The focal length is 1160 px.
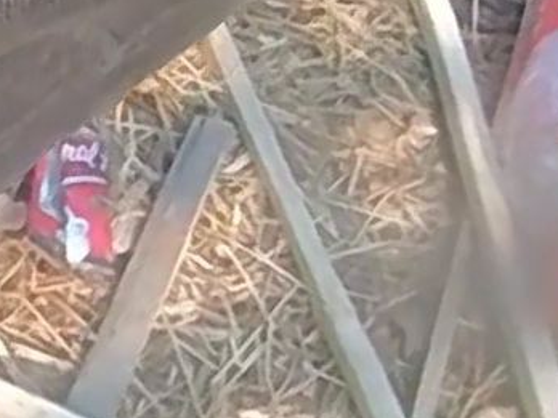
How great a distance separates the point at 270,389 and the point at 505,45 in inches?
9.75

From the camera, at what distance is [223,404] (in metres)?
0.45

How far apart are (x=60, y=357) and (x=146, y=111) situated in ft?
0.42

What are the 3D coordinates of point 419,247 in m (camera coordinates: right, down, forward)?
(0.061, 0.017, 0.513)

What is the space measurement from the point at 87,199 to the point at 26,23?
0.31m

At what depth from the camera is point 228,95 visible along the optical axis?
527mm

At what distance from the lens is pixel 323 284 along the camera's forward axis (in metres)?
0.48

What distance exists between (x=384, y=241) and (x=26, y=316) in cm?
15.7

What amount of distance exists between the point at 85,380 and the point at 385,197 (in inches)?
6.41

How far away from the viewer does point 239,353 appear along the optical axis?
456mm

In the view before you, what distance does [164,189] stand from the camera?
1.576 feet

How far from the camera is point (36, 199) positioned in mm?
451

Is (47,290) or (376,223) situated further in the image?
(376,223)

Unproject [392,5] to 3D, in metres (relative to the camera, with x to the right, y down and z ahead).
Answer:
(0.058, -0.104, 0.587)

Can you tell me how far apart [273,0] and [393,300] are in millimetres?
168

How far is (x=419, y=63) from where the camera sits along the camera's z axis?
1.872 ft

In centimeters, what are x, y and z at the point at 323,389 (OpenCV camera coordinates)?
(1.7, 7.0, 46.2)

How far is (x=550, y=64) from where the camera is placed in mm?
512

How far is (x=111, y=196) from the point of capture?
0.48m
